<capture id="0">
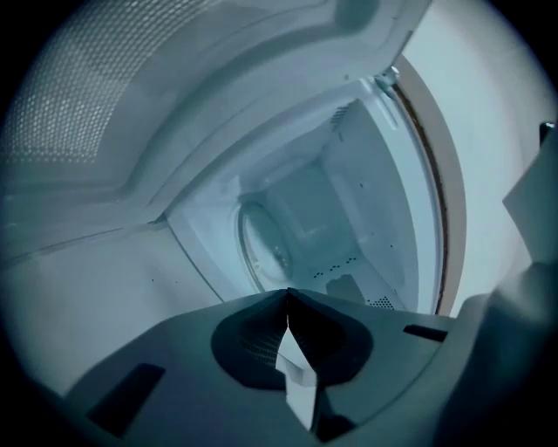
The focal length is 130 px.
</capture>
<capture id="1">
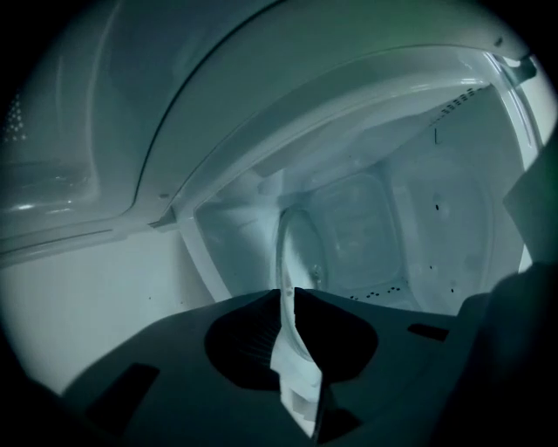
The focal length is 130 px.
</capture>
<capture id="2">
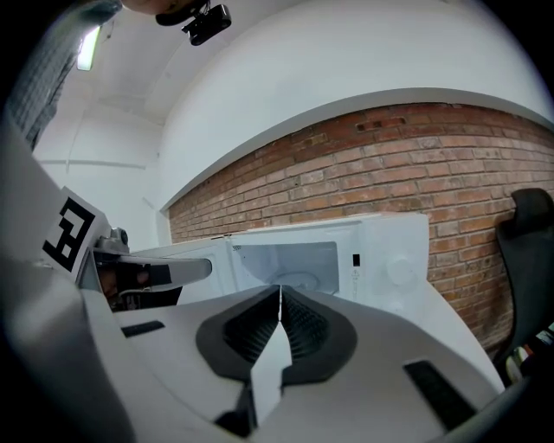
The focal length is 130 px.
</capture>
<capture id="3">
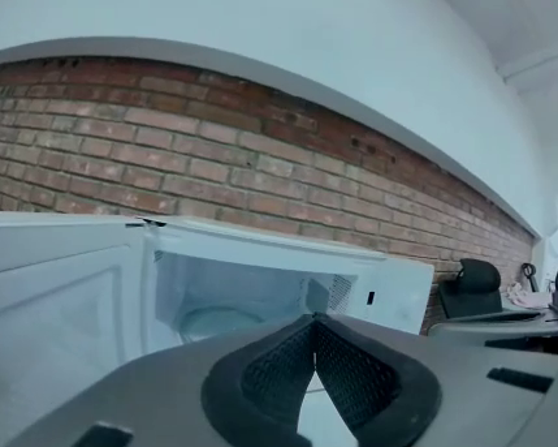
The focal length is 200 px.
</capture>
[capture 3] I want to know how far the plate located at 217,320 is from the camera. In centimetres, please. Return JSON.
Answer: {"answer_cm": 40.6}
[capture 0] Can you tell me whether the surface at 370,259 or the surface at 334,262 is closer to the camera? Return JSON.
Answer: {"answer": "surface at 370,259"}
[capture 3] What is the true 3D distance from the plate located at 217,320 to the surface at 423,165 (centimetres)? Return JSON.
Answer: {"answer_cm": 96.1}
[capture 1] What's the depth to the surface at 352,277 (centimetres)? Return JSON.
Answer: {"answer_cm": 27.4}
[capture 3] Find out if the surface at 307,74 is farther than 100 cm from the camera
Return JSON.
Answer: {"answer": false}
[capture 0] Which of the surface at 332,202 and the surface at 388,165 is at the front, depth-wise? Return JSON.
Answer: {"answer": "surface at 388,165"}
